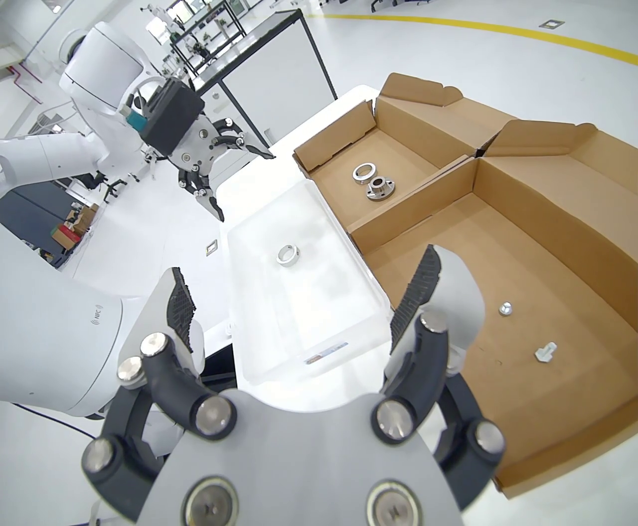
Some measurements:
Which one is closer to the lens, the point at <336, 382> or the point at <275, 338>, in this image? Reply in plain English.
Going with the point at <336, 382>.
Looking at this photo, what's the depth of the point at <332, 47>? Reply in plain English.
Approximately 298.8 cm.
Tell me the distance from the camera to the point at <237, 459>. Reply in plain English.
About 4.9 cm from the camera.
Give the depth of the point at <434, 56> relative to the camera. Reply in plain English.
Looks like 185.0 cm.
What's the depth to the point at <95, 388>? Reply in plain English.
Approximately 36.8 cm.
